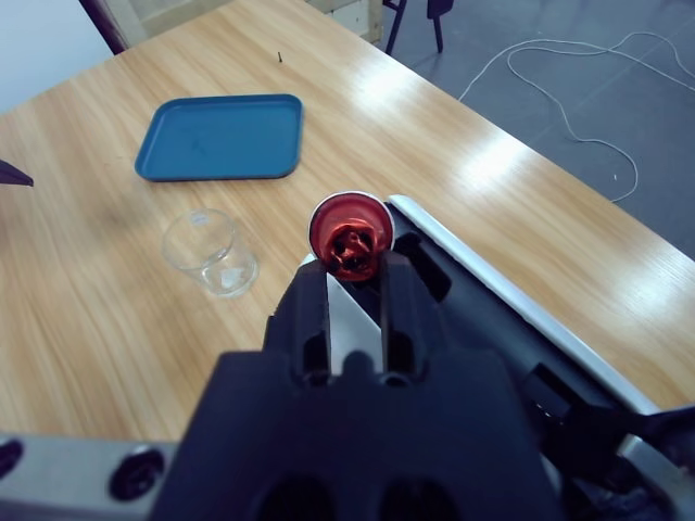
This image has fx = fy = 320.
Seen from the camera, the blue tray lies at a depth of 49.6 cm.
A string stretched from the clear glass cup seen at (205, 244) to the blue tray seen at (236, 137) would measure 19.2 cm.
